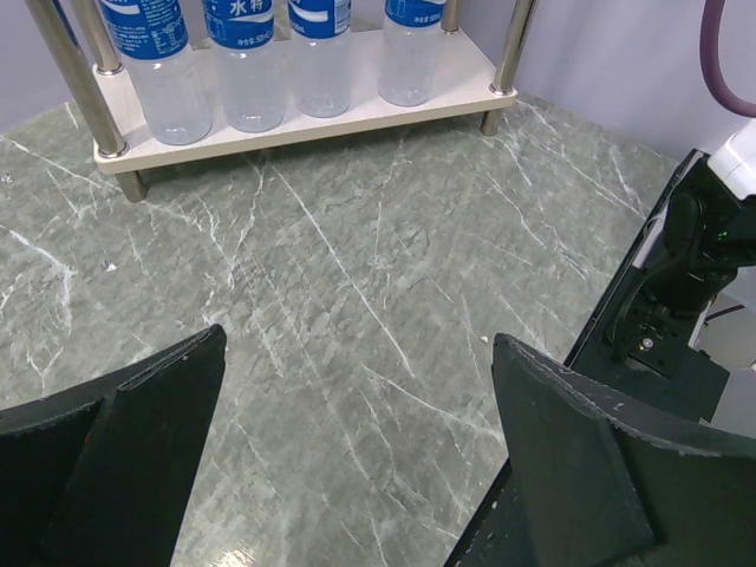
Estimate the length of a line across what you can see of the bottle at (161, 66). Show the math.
Real size ≈ 6.1 cm
Endpoints: (130, 76), (193, 57)
Apparent size = √((193 - 130)² + (76 - 57)²) = 66 px
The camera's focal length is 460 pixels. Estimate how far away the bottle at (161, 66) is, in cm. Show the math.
Distance = focal length × real size / apparent size = 460 × 6.1 / 66 = 42.5 cm
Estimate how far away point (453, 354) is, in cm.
43.9
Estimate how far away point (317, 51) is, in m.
0.468
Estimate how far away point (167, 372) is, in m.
0.108
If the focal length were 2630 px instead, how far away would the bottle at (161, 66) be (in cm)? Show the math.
Distance = focal length × real size / apparent size = 2630 × 6.1 / 66 = 243.1 cm
